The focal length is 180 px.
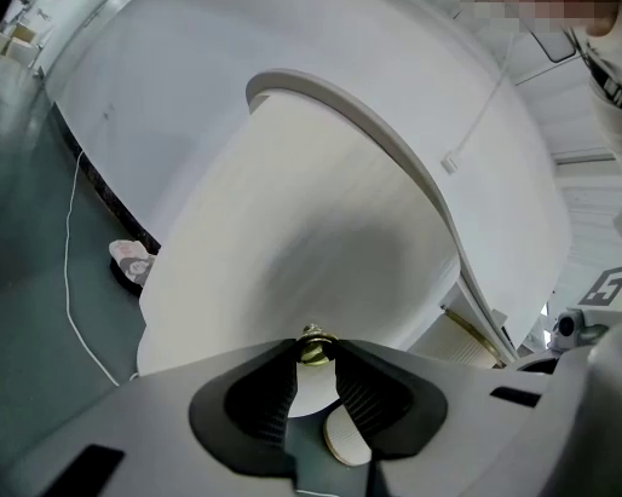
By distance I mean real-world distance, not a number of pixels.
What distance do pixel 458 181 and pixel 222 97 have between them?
1.250 m

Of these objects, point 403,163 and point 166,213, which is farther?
point 166,213

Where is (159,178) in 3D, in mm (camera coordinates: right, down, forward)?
(-745, -341, 723)

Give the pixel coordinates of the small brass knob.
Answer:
(315,348)

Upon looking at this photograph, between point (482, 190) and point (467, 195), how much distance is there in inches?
5.38

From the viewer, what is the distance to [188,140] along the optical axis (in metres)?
0.700

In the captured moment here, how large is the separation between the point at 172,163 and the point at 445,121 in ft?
4.593

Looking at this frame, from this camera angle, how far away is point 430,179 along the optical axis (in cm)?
15.2

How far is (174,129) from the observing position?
26.97 inches

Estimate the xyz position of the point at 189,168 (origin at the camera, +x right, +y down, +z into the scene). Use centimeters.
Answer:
(-56.3, -36.6, 72.3)

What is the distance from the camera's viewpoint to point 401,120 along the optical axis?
70.6 cm

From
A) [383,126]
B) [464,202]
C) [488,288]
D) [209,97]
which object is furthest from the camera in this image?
[488,288]

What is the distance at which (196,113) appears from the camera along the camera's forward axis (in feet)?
2.218

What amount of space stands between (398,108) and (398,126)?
103 mm

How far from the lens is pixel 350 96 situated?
139 millimetres

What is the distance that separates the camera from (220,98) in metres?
0.669

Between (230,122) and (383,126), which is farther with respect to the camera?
(230,122)

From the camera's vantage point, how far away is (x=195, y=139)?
0.701m
